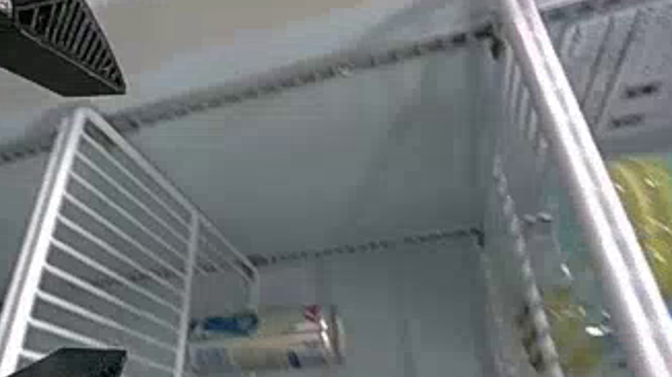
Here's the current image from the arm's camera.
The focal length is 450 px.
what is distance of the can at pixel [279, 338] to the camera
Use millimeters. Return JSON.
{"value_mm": 366}

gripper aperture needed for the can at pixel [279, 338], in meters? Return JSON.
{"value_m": 0.049}

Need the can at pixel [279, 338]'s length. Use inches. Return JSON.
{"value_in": 5.3}

